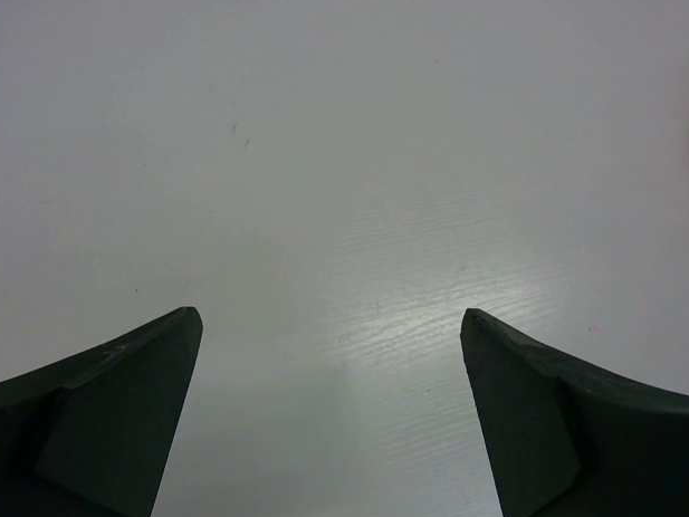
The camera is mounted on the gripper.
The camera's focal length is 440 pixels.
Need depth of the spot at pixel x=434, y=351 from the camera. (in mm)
312 mm
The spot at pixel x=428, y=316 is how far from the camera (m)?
0.318 m
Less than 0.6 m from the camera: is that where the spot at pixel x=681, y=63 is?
Yes
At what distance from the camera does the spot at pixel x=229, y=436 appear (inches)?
11.2 in
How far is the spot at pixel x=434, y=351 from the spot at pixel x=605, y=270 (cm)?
15.6 cm
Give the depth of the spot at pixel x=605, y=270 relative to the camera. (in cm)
34.2 cm
